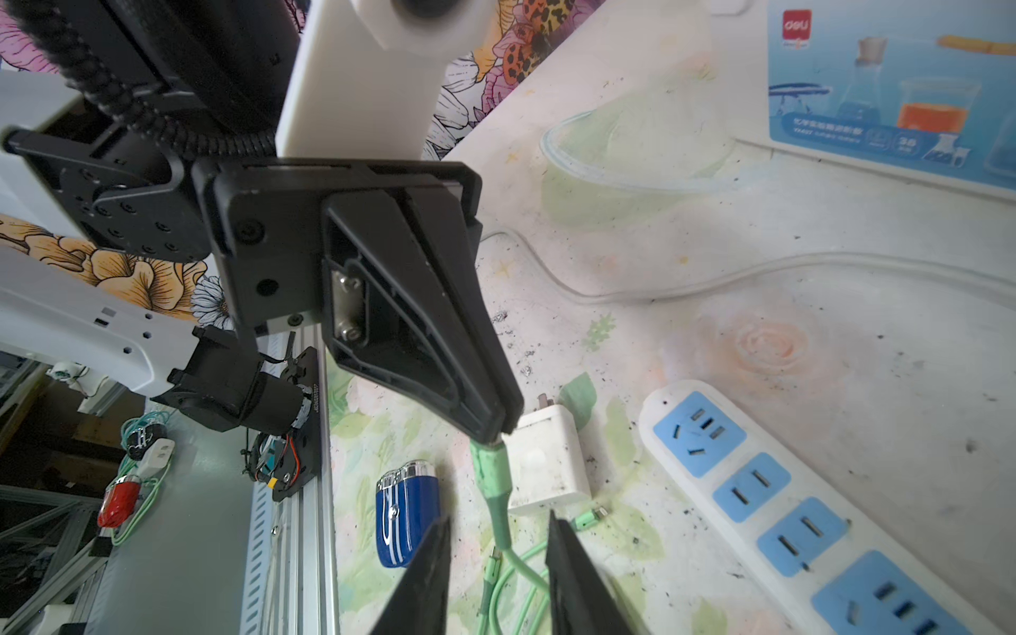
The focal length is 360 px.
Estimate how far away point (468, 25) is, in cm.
10.6
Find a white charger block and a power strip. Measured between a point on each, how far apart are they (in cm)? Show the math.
White charger block: pixel (545, 453), depth ≈ 24.0 cm
Power strip: pixel (841, 576), depth ≈ 15.0 cm
Gap in the image plane ≈ 11.5 cm
Depth gap = 24.0 − 15.0 = 9.0 cm
Total distance = √(gap in the image plane² + depth gap²) = √(11.5² + 9.0²) = 14.6 cm
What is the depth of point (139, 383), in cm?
33.1
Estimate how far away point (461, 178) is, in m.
0.168
